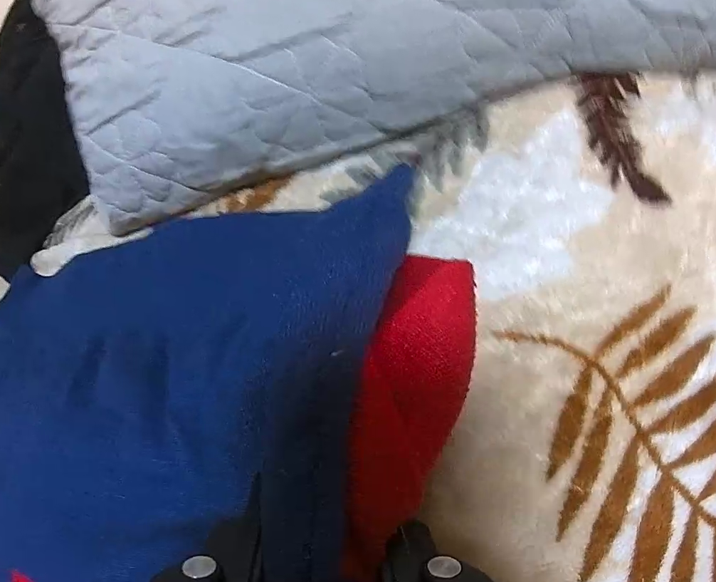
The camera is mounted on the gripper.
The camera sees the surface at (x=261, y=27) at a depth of 24.0 centimetres.
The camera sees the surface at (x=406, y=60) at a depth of 23.8 centimetres.
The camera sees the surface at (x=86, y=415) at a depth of 18.6 centimetres.
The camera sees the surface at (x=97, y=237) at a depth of 35.0 centimetres.
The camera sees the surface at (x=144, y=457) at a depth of 16.0 centimetres.
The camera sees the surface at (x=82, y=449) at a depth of 17.3 centimetres.
